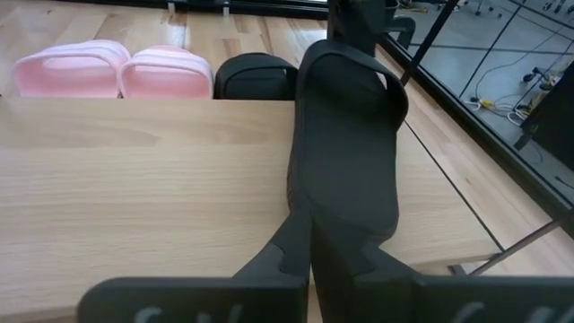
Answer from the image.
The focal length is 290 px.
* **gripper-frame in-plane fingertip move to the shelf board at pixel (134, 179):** 0.12 m to the left / 0.03 m down
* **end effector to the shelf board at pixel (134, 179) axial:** 0.11 m
